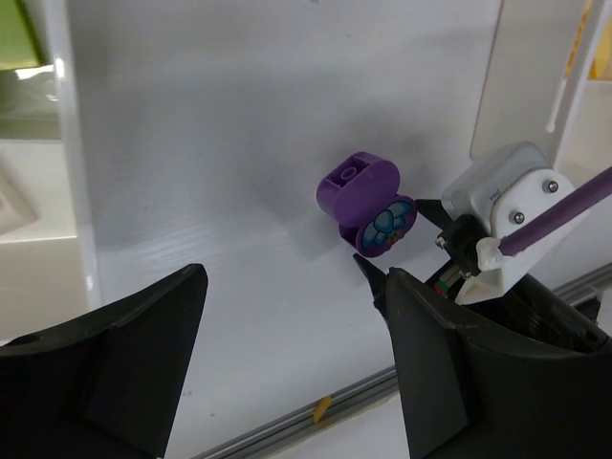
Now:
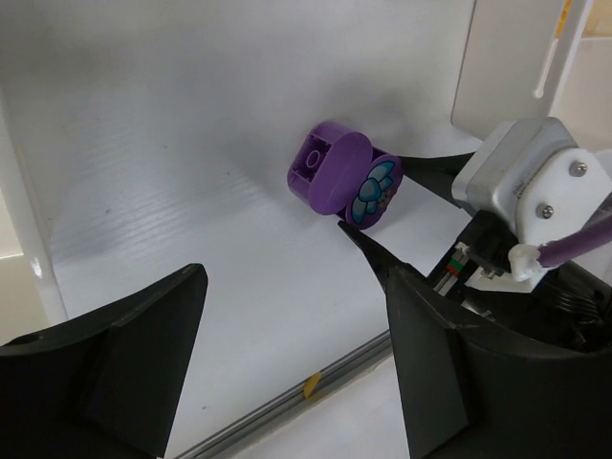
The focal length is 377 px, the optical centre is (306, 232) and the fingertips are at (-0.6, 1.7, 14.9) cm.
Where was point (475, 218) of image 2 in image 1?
[457, 220]
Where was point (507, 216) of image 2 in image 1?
[483, 218]
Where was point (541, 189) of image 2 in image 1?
[515, 198]
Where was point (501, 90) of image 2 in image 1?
[516, 126]
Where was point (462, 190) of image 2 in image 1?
[449, 199]
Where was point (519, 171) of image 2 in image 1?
[496, 181]
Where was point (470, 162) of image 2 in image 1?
[460, 176]
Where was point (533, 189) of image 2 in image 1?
[507, 197]
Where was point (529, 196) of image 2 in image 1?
[503, 202]
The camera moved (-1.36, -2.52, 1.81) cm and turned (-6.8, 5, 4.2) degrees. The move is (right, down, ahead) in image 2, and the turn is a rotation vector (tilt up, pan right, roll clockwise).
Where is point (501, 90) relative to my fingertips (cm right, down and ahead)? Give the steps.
Same point in image 1: (516, 126)
Lens distortion: small
Without the rotation = (516, 126) rotated by (6.8, -5, -4.2) degrees = (473, 67)
Shift in x = 473 − 501 = -28 px
Pixels from centre = 473 − 306 = 167 px
Depth = (focal length × move right − pixels from centre × move ahead) / shift = (377 × (-1.36) − 167 × 1.81) / (-28) = (-512.72 − 302.27) / (-28) = -814.99 / (-28) = 29.1 cm
Right of the camera ≈ 15.3 cm
Down from the camera ≈ -11.2 cm
Offset = (right, down, depth) − fingertips = (15.3, -11.2, 29.1) − (-0.6, 1.7, 14.9) = (15.9, -12.9, 14.2) cm
Between the fingers? no
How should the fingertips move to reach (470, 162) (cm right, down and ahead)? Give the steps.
Same point in image 1: (460, 176)
Lens distortion: small
Without the rotation = (460, 176) rotated by (6.8, -5, -4.2) degrees = (420, 122)
Shift in x = 420 − 470 = -50 px
Pixels from centre = 420 − 306 = 114 px
Depth = (focal length × move right − pixels from centre × move ahead) / shift = (377 × (-1.36) − 114 × 1.81) / (-50) = (-512.72 − 206.34) / (-50) = -719.06 / (-50) = 14.4 cm
Right of the camera = (x − centre x) × depth / focal length = (470 − 306) × 14.4 / 377 = 6.3 cm
Down from the camera = (y − centre y) × depth / focal length = (162 − 232) × 14.4 / 377 = -2.7 cm
Offset = (right, down, depth) − fingertips = (6.3, -2.7, 14.4) − (-0.6, 1.7, 14.9) = (6.9, -4.4, -0.5) cm
Between the fingers? no
